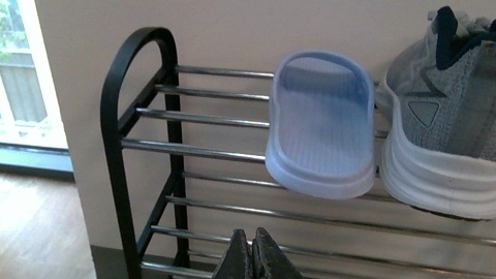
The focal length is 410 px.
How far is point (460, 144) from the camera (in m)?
0.25
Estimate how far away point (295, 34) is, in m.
0.51
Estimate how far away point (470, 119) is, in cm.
24.6
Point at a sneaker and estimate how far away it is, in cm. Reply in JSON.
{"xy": [450, 96], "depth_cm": 25.3}
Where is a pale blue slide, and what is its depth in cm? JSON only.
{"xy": [318, 153], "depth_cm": 31.6}
